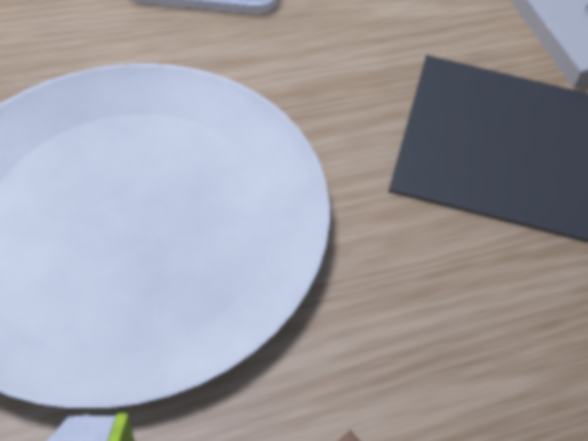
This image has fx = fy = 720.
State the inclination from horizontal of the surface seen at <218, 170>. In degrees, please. 0°
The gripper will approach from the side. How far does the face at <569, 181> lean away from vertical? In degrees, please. 90°
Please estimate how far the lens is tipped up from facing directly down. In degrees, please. 34°
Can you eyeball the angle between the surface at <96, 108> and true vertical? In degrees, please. 69°
